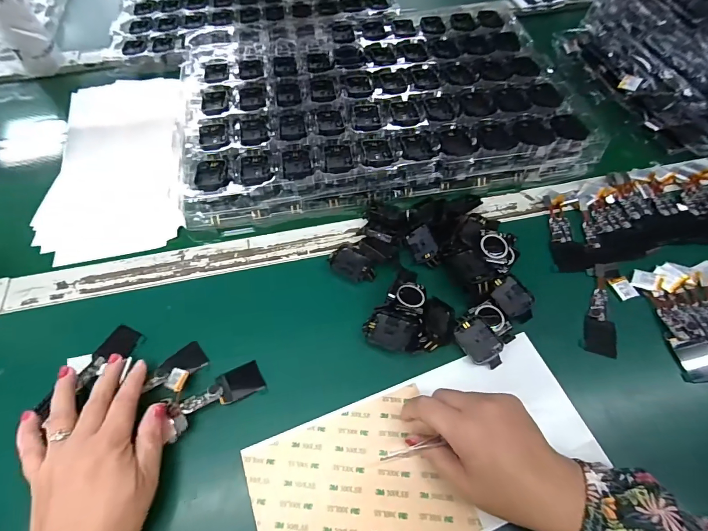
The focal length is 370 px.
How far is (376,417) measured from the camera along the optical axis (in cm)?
32.4

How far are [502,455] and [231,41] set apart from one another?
24.82 inches

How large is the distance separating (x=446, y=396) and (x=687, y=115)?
50.4 centimetres

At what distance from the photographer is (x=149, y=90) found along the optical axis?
550mm

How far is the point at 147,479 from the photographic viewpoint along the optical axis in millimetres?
276

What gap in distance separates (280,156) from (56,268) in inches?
11.01

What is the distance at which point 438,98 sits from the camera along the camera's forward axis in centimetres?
47.5

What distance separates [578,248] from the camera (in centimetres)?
40.8

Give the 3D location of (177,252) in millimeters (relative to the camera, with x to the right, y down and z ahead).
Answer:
(-198, -15, 413)

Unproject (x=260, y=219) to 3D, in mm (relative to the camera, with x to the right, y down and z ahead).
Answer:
(-108, -53, 426)

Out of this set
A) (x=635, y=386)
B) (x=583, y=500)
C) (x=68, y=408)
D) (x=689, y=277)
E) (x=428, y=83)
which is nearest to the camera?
(x=583, y=500)

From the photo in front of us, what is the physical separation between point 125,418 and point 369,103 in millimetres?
425

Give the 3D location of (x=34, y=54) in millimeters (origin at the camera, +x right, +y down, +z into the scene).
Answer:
(-490, -323, 565)

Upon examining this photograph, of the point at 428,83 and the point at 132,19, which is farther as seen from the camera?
the point at 132,19

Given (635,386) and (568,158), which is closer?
(635,386)

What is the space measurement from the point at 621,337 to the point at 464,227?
0.185 m

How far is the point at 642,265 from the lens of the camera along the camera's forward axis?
396 millimetres

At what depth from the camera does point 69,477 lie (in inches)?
10.19

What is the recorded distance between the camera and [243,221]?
426mm

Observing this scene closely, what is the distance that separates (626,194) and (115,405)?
0.570 m

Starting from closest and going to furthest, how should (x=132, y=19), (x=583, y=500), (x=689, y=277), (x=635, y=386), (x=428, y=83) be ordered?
(x=583, y=500) < (x=635, y=386) < (x=689, y=277) < (x=428, y=83) < (x=132, y=19)

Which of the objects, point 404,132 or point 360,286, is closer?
point 360,286

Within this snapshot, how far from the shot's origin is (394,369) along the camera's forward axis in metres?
0.350
